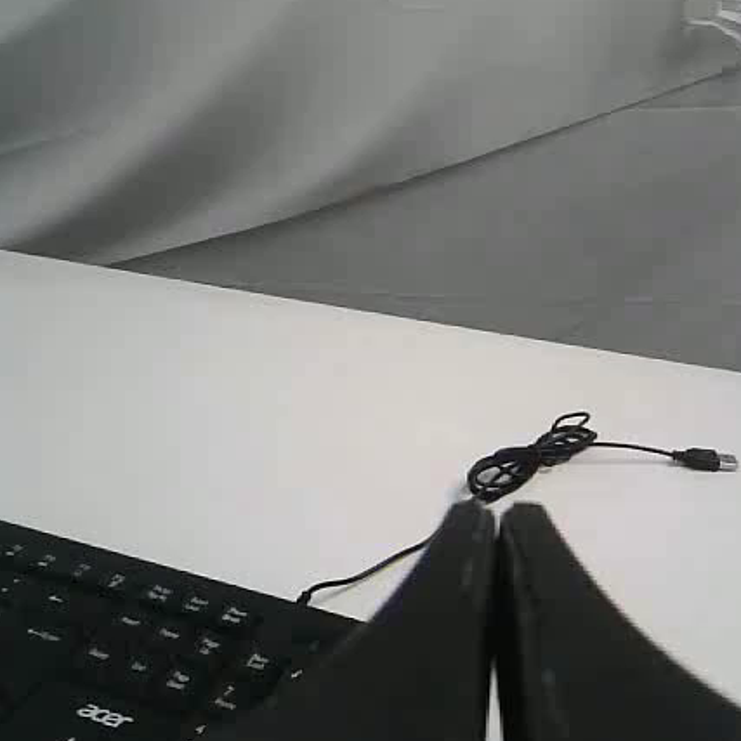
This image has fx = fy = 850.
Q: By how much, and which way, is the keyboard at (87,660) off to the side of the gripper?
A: Probably 6.3in left.
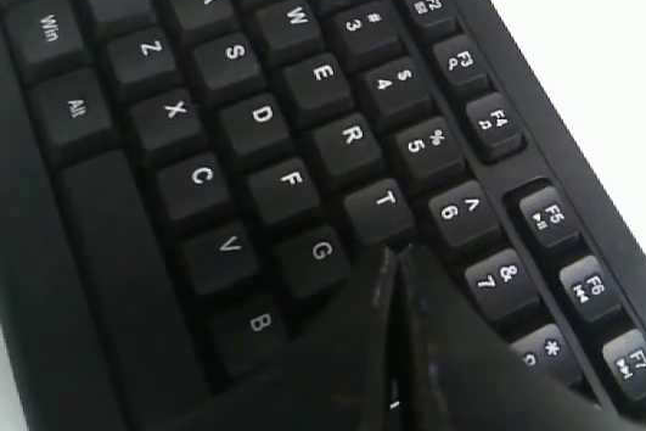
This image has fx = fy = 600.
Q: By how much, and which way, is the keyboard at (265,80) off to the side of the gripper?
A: Probably 1.3in left.
